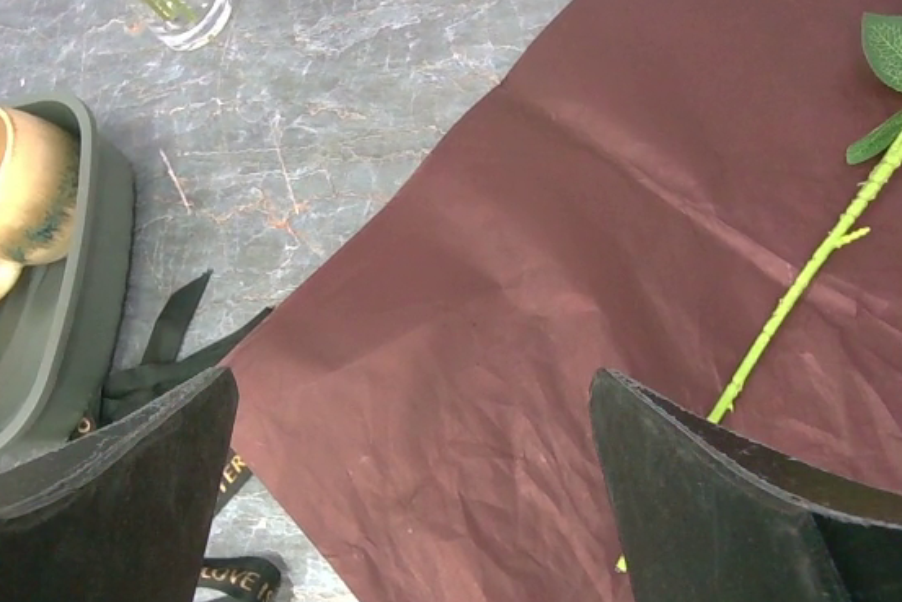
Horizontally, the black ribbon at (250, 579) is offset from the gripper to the left.
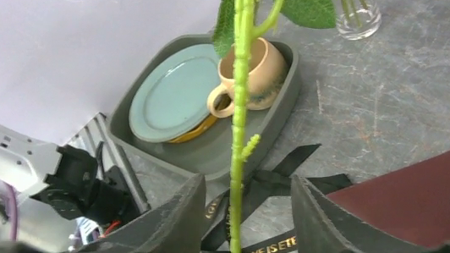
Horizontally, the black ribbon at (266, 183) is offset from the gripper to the right.
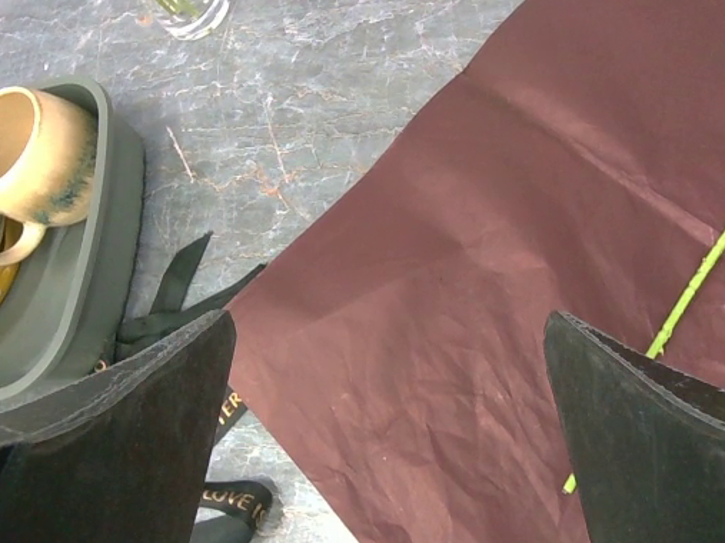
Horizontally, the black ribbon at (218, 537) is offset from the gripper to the left.
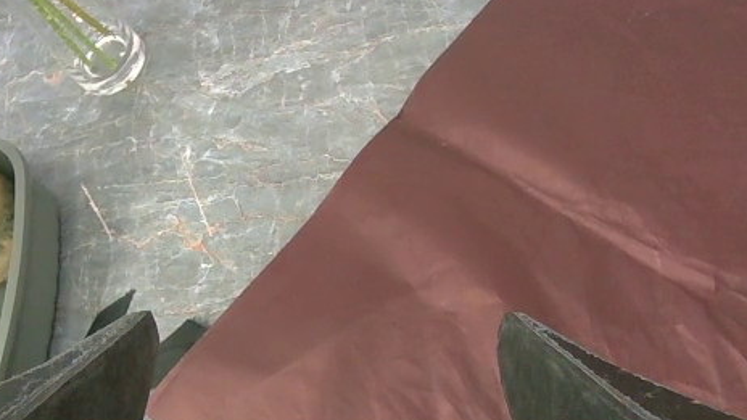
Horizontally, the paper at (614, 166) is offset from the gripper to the right.
